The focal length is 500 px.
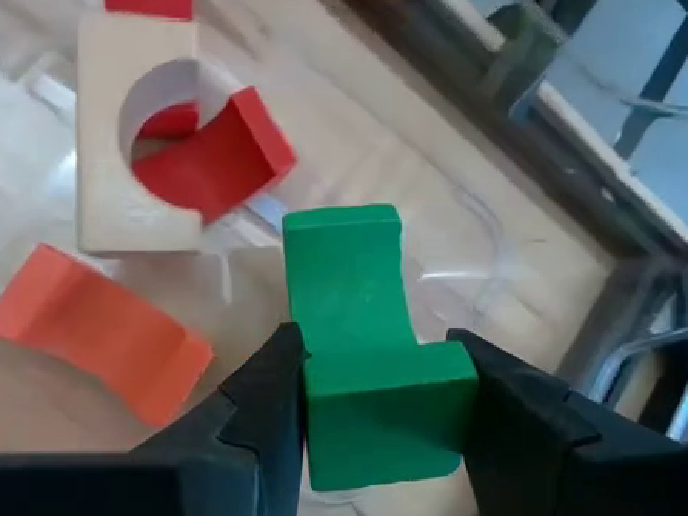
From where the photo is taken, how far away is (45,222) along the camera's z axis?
0.17 m

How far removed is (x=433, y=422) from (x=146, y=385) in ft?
0.33

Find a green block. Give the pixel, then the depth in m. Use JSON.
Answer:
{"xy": [362, 336], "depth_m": 0.100}

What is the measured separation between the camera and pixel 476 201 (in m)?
0.22

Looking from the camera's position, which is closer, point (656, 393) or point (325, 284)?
point (325, 284)

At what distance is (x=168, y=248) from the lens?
0.12 m

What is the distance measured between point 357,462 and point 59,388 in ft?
0.42

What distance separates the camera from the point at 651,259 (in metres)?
0.23

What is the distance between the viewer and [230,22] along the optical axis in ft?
0.63

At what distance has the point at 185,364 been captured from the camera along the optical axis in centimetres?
15.2

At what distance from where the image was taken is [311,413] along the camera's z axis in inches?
3.36

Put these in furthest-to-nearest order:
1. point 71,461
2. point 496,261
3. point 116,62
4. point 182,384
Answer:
point 496,261 > point 182,384 > point 116,62 > point 71,461

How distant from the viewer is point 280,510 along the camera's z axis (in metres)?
0.08

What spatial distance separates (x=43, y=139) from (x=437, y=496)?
0.20m

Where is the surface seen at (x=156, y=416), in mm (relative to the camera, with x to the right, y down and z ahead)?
(-57, 48, 149)

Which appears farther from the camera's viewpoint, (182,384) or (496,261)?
(496,261)

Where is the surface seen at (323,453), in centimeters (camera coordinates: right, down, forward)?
(-0.4, 3.5, 8.9)

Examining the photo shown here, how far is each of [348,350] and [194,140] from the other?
0.11 m
